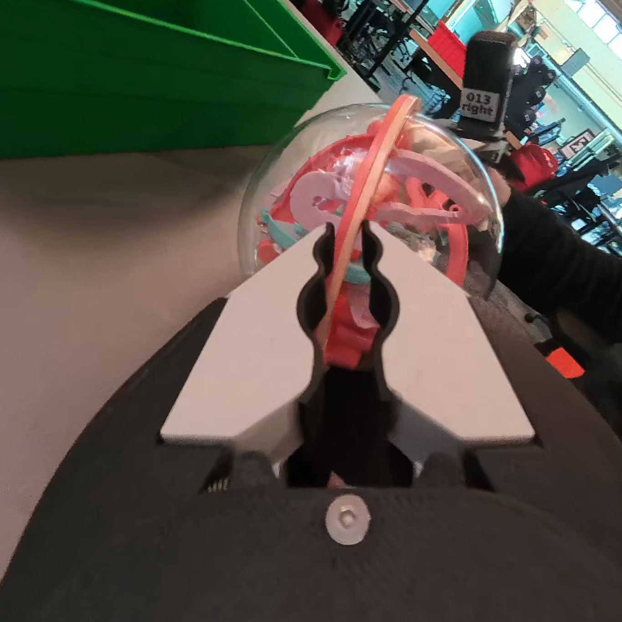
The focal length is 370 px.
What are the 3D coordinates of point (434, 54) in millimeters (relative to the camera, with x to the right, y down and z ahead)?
(582, -1207, 1511)

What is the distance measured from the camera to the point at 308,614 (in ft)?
0.15

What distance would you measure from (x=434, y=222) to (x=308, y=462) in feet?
0.49

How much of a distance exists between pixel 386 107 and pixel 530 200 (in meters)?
0.31

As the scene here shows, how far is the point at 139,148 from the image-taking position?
263 millimetres

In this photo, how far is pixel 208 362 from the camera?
0.08 metres

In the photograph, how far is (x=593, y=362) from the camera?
0.904 ft

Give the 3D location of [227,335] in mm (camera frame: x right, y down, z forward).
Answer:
(-18, 4, 87)

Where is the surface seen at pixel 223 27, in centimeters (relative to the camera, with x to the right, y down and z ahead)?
(-9.2, -30.8, 36.8)

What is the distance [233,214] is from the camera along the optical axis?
29.0cm

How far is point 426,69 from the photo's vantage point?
1.70 m

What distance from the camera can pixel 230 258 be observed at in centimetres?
26.4

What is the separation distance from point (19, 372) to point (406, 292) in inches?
6.41

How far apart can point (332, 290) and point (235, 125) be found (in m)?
0.24

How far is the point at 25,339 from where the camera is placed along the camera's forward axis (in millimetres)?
175

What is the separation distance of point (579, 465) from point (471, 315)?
37 millimetres

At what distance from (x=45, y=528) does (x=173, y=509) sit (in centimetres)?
1.9

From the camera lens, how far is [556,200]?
270.0cm
